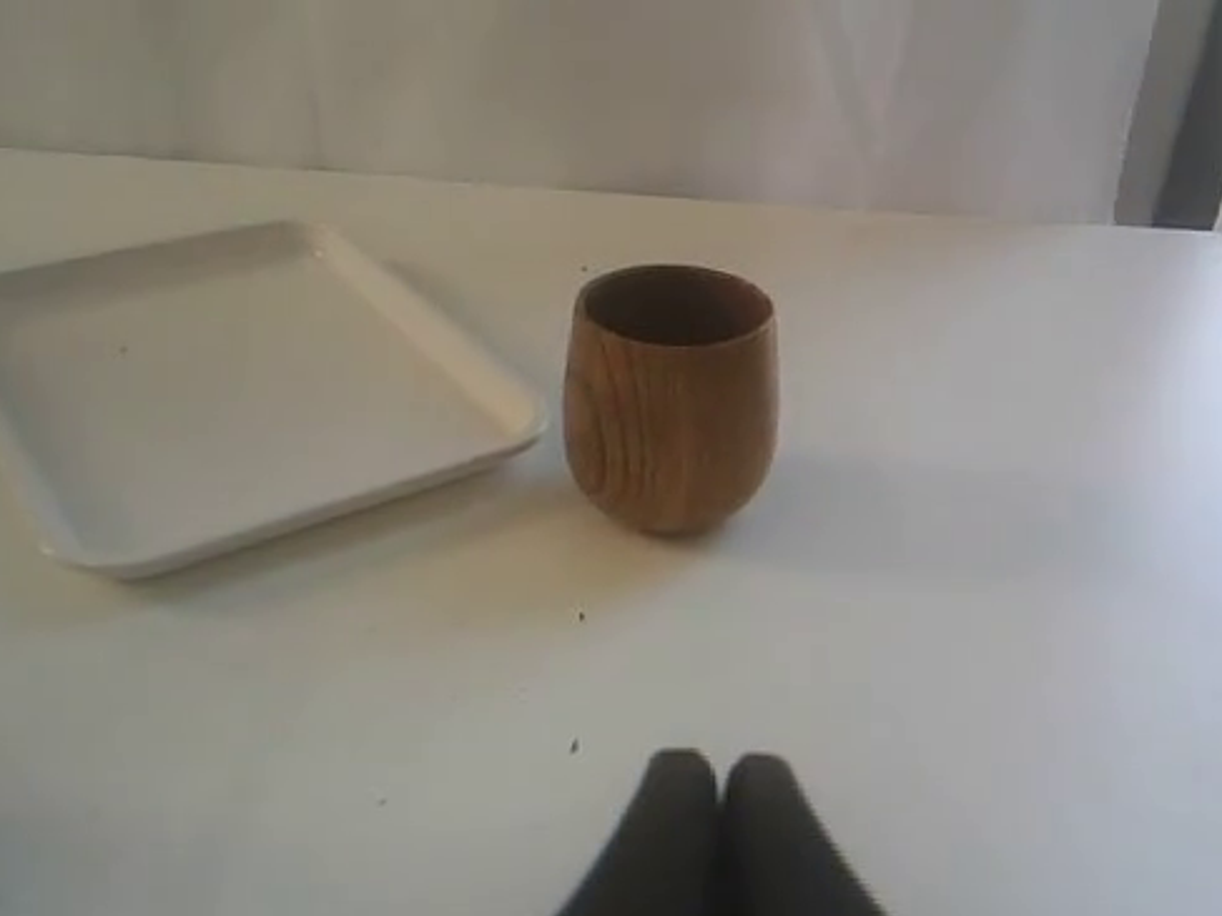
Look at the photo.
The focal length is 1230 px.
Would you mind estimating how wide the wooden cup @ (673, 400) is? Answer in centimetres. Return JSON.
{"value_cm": 7.3}

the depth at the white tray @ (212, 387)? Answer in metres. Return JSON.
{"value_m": 0.502}

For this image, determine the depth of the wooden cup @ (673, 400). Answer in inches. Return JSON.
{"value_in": 15.6}

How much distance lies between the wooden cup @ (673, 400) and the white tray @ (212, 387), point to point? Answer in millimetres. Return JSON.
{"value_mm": 217}

